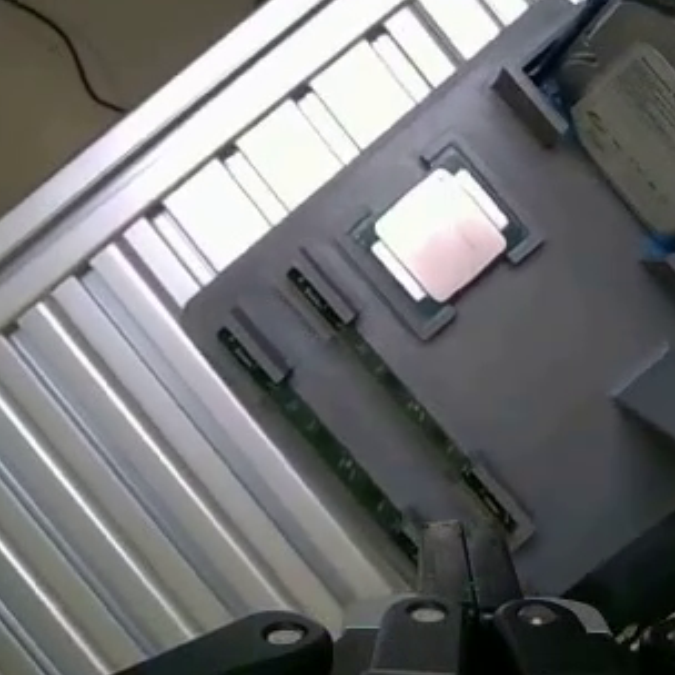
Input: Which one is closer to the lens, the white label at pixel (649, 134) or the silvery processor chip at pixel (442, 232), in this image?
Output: Closer: the white label
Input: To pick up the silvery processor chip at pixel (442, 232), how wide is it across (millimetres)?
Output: Close to 49 millimetres.
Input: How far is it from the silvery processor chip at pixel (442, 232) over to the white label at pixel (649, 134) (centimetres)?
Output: approx 9.4 centimetres
